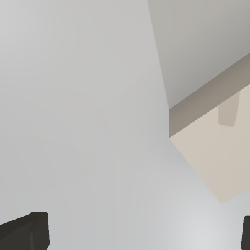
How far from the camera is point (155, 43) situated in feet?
0.558

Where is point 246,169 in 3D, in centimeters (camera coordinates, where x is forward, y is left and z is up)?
(13.2, -6.6, -2.4)

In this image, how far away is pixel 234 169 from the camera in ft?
0.439

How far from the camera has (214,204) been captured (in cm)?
20.4

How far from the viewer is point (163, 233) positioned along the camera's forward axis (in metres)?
0.222

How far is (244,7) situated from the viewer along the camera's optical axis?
0.154 meters

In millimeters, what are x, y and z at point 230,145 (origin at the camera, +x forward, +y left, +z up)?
(130, -55, -11)

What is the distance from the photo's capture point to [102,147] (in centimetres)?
20.3

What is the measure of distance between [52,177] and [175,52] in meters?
0.140

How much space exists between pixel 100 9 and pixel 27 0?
0.047m

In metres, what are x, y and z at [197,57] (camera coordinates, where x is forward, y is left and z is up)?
(0.169, -0.049, 0.045)

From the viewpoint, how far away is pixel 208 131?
0.423 ft

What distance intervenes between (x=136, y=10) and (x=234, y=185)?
122 mm

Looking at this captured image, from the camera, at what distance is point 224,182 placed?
137mm

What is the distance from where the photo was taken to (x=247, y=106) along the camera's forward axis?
0.399ft
